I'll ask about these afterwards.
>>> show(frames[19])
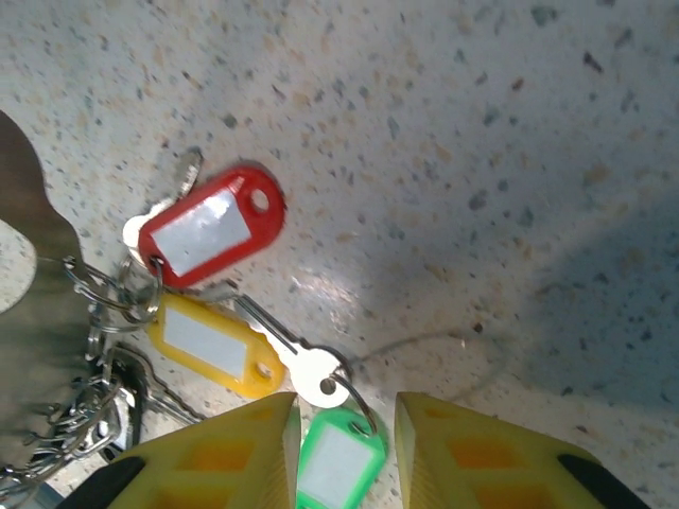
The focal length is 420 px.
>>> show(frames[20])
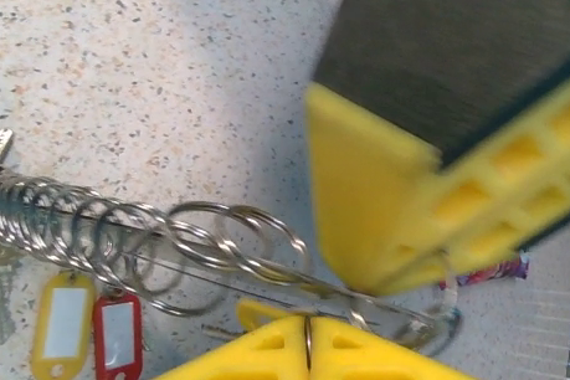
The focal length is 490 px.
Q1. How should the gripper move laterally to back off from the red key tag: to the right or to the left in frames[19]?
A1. Right

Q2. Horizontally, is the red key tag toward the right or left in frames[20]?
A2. Left

